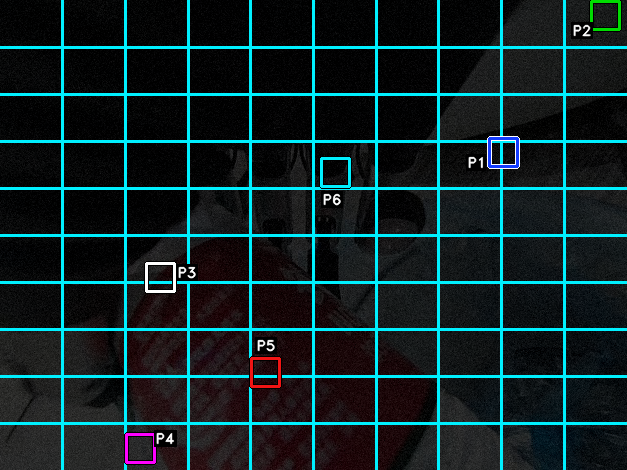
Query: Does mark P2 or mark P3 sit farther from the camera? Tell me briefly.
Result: Farther: mark P2
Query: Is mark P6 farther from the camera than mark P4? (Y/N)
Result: Y.
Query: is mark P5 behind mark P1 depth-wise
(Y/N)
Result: N.
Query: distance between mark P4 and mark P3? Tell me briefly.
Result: Just about 4.0cm.
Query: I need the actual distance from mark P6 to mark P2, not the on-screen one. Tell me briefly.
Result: approx 27.7cm
